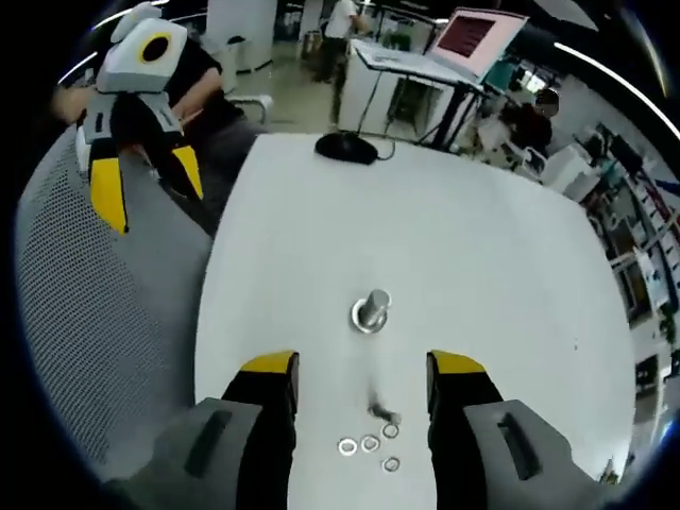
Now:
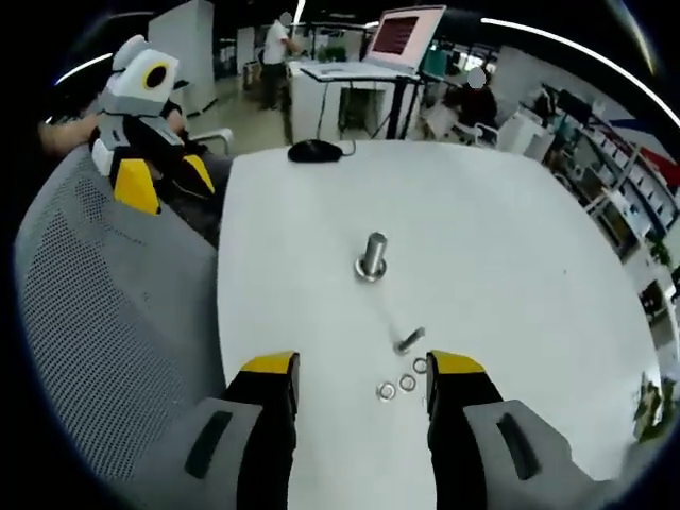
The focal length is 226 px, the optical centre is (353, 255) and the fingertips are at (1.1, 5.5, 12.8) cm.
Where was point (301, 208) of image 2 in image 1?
[313, 217]
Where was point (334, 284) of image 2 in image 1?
[326, 323]
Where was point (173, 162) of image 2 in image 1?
[163, 151]
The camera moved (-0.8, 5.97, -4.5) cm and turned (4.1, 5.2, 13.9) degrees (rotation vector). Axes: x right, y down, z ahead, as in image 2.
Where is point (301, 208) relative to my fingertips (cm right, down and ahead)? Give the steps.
Same point in image 1: (313, 217)
Lens distortion: small
With the camera's turn undone = (313, 217) rotated by (-4.1, -5.2, -13.9) degrees = (286, 246)
Shift in y = 246 - 208 = 38 px
Pixels from centre = 246 - 255 = -9 px
Depth = (focal length * move down - pixels from centre * move ahead) / shift = (226 * 5.97 - (-9) * (-4.5)) / 38 = (1349.22 - 40.5) / 38 = 1308.72 / 38 = 34.4 cm
Right of the camera: about -8.2 cm
Down from the camera: about -7.4 cm
From the fingertips = (right, down, depth) - fingertips = (-8.2, -7.4, 34.4) - (1.1, 5.5, 12.8) = (-9.3, -12.9, 21.6) cm
Between the fingers? no
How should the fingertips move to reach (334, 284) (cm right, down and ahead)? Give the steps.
Same point in image 1: (326, 323)
Lens distortion: small
With the camera's turn undone = (326, 323) rotated by (-4.1, -5.2, -13.9) degrees = (324, 349)
Shift in y = 349 - 284 = 65 px
Pixels from centre = 349 - 255 = 94 px
Depth = (focal length * move down - pixels from centre * move ahead) / shift = (226 * 5.97 - 94 * (-4.5)) / 65 = (1349.22 - (-423)) / 65 = 1772.22 / 65 = 27.3 cm
Right of the camera = (x - centre x) * depth / focal length = (334 - 353) * 27.3 / 226 = -2.3 cm
Down from the camera = (y - centre y) * depth / focal length = (284 - 255) * 27.3 / 226 = 3.5 cm
From the fingertips = (right, down, depth) - fingertips = (-2.3, 3.5, 27.3) - (1.1, 5.5, 12.8) = (-3.4, -2.0, 14.5) cm
Between the fingers? no
